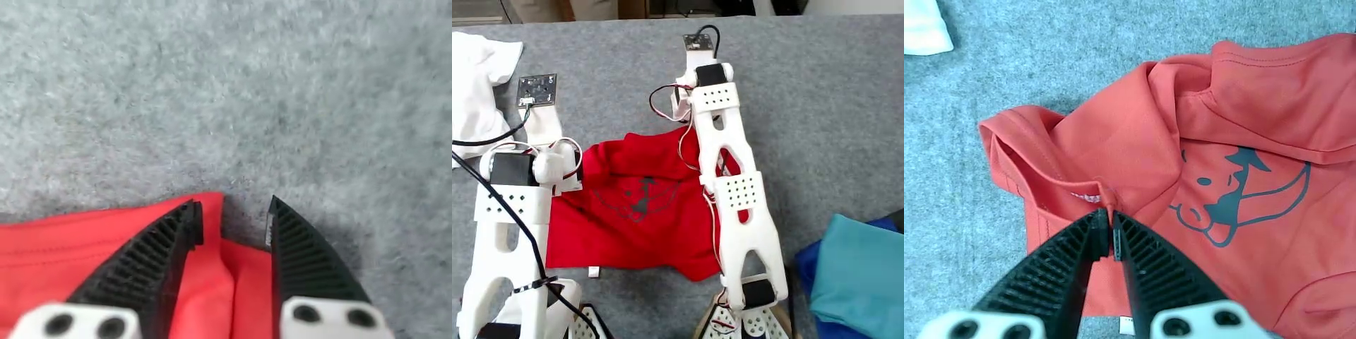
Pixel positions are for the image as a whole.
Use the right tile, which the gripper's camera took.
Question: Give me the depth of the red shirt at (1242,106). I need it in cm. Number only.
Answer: 19.7

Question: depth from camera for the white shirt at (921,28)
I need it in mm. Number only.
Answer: 236

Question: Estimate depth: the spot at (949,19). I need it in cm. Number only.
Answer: 23.8

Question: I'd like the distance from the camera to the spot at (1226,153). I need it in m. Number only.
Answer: 0.229

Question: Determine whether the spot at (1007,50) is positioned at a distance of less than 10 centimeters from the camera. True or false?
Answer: false

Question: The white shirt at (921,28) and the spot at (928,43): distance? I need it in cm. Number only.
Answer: 1.2

